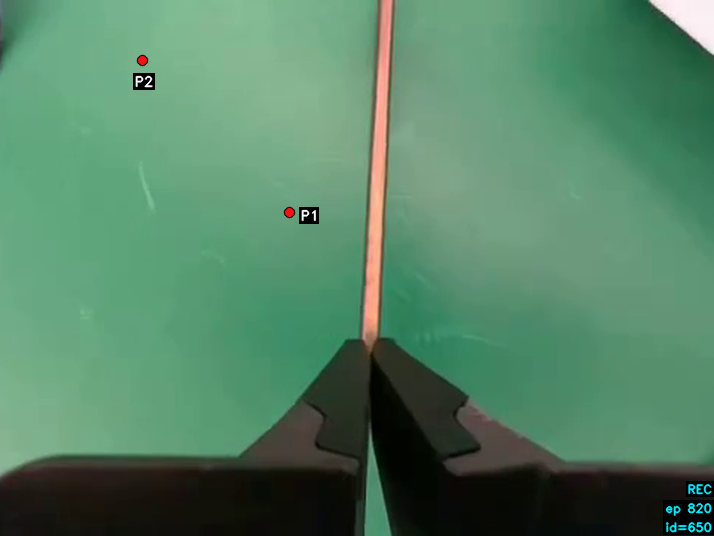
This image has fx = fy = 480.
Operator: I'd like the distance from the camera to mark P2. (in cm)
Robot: Roughly 15.1 cm from the viewpoint.
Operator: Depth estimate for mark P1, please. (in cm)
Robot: It's roughly 15.0 cm from the lens.
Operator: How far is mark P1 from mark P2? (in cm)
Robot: Straight line: 6.9 cm.
